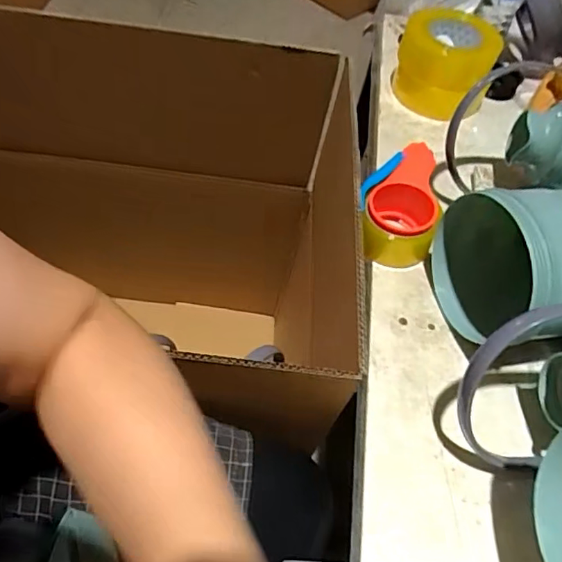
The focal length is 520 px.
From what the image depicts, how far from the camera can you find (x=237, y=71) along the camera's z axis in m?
0.78

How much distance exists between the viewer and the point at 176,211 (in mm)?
1080

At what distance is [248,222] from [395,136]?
36.2 centimetres

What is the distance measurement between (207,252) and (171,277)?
128 mm

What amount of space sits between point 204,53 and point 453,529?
68.0 cm

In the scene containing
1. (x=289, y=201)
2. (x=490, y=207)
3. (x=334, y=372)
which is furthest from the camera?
(x=289, y=201)

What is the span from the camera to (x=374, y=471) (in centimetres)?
48.2

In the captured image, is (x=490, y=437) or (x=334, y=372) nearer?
(x=334, y=372)

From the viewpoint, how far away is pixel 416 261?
2.116ft

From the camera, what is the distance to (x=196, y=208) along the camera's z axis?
1064mm

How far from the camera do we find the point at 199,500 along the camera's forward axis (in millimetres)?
211

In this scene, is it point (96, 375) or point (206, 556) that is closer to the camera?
point (206, 556)

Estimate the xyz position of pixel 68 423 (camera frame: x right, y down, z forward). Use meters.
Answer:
(-0.118, 0.079, 0.275)

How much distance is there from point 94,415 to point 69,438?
0.084 feet

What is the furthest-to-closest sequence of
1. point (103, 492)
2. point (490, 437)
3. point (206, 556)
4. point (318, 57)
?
point (318, 57) → point (490, 437) → point (103, 492) → point (206, 556)

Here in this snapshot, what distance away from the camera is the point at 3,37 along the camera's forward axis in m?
0.97

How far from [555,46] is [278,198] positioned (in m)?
0.52

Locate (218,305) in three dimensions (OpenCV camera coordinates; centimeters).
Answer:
(-15.4, 6.1, 125.8)

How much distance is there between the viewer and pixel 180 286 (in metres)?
1.24

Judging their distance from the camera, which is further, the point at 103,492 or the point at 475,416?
the point at 475,416

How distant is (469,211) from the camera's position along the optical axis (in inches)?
23.56

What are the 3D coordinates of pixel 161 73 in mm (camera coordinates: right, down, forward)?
(-196, -336, 847)

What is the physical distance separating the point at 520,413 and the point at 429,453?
11.2 cm
